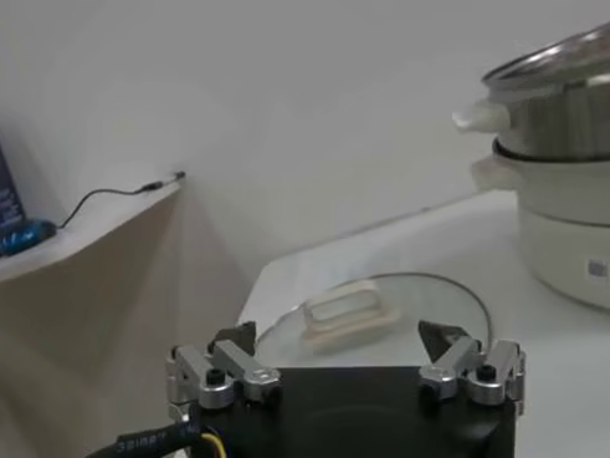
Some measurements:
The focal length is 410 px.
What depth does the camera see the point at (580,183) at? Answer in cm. 31.2 centimetres
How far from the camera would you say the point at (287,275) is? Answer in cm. 70.2 centimetres
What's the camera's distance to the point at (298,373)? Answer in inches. 6.8 inches
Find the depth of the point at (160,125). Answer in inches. 29.5 inches
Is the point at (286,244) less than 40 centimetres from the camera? no
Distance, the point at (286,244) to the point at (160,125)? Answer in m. 0.316 metres
